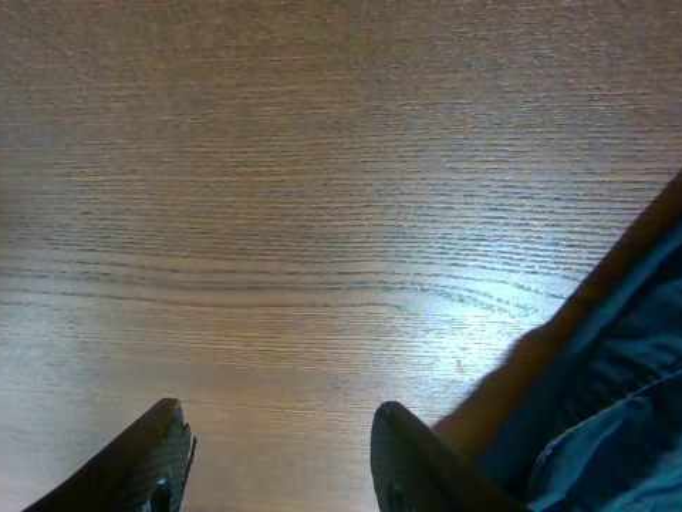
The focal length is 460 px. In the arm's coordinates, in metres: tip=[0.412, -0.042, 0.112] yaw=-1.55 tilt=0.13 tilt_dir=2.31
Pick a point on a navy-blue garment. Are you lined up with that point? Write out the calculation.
Navy-blue garment: at (659, 354)
Going straight down, the gripper lands at: (305, 199)
Error right in the image: about 0.150 m
Error up in the image: about -0.053 m
Image right, in the arm's axes = (cos(yaw), sin(yaw)) = (cos(-1.55), sin(-1.55)) = (0.021, -1.000)
Image up, in the arm's axes = (-sin(yaw), cos(yaw)) = (1.000, 0.021)
Move = error right * image right + error up * image up = 0.150 * (0.021, -1.000) + (-0.053) * (1.000, 0.021) = (-0.050, -0.151) m
Target = tip + move = (0.412, -0.042) + (-0.050, -0.151) = (0.362, -0.193) m
Length of the move = sqrt((-0.050)^2 + (-0.151)^2) = 0.159 m
Lined up (within 0.02 m)? 0.159 >= 0.02, so no
